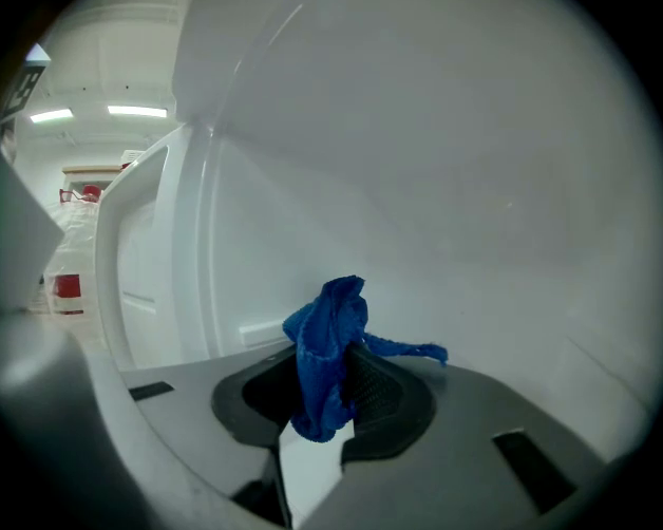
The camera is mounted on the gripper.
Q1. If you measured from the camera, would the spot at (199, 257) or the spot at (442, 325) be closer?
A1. spot at (199, 257)

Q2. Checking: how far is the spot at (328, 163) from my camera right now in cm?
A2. 13.7

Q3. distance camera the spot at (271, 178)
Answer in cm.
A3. 10.8

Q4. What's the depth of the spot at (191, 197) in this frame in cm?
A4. 7.9

